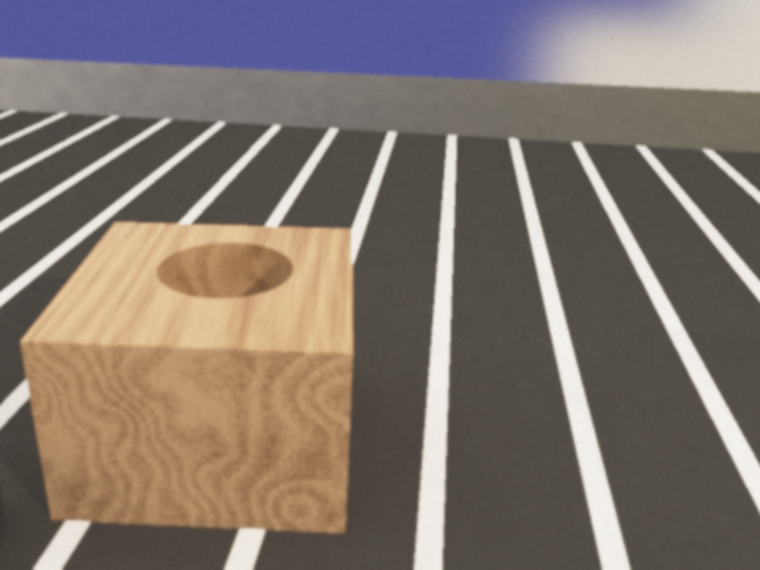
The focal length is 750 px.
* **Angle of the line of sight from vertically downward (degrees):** 65
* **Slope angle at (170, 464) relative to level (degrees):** 90
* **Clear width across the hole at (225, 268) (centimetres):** 4.4
